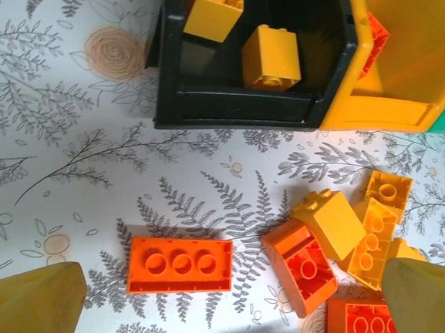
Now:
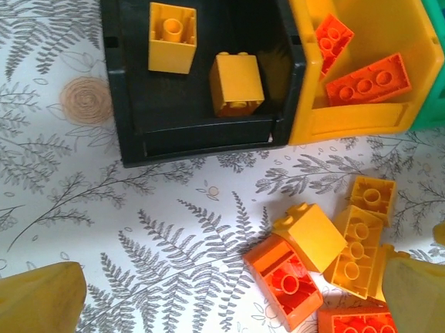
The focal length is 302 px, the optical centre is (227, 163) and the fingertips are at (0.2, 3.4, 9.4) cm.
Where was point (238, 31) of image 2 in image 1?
[274, 10]
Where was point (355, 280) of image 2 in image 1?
[369, 271]
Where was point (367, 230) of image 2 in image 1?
[382, 224]
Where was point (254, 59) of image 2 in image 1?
[295, 38]
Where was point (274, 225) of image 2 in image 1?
[294, 209]
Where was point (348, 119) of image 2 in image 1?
[377, 112]
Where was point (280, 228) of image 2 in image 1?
[302, 212]
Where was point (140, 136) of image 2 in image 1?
[182, 95]
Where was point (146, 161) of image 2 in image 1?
[179, 124]
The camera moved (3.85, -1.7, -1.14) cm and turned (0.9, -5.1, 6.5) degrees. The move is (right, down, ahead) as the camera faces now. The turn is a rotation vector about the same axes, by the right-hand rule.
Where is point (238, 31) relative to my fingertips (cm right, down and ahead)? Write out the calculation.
In image 1: (274, 10)
Lens distortion: small
With the camera's turn undone = (274, 10) rotated by (-0.9, 5.1, -6.5) degrees = (284, 8)
Parallax in x = 284 − 238 = 46 px
Pixels from centre = 284 − 227 = 57 px
Depth = (focal length × move right − pixels from centre × move ahead) / parallax = (302 × 3.85 − 57 × (-1.14)) / 46 = (1162.7 − (-64.98)) / 46 = 1227.68 / 46 = 26.7 cm
Right of the camera ≈ 1.0 cm
Down from the camera ≈ -11.9 cm
From the fingertips = (right, down, depth) − fingertips = (1.0, -11.9, 26.7) − (0.2, 3.4, 9.4) = (0.8, -15.3, 17.3) cm
Between the fingers? no
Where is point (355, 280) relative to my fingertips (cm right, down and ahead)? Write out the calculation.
In image 1: (369, 271)
Lens distortion: small
With the camera's turn undone = (369, 271) rotated by (-0.9, 5.1, -6.5) degrees = (417, 263)
Parallax in x = 417 − 355 = 62 px
Pixels from centre = 417 − 227 = 190 px
Depth = (focal length × move right − pixels from centre × move ahead) / parallax = (302 × 3.85 − 190 × (-1.14)) / 62 = (1162.7 − (-216.6)) / 62 = 1379.3 / 62 = 22.2 cm
Right of the camera ≈ 9.6 cm
Down from the camera ≈ 8.7 cm
From the fingertips = (right, down, depth) − fingertips = (9.6, 8.7, 22.2) − (0.2, 3.4, 9.4) = (9.4, 5.3, 12.8) cm
Between the fingers? no
